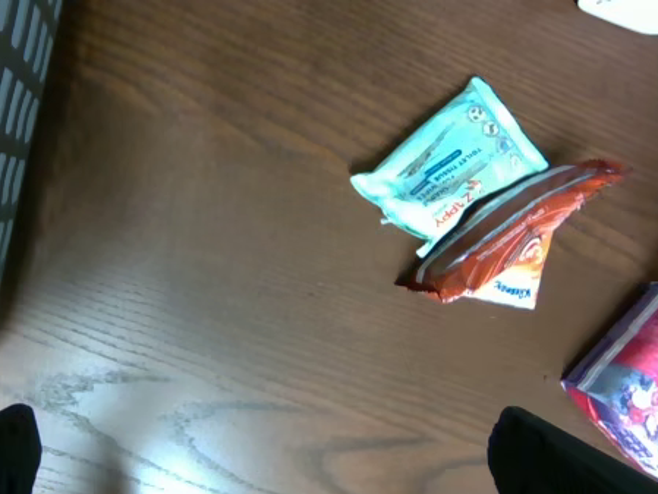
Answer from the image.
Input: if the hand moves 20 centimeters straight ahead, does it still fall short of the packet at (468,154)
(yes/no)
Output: yes
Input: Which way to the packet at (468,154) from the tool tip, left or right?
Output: right
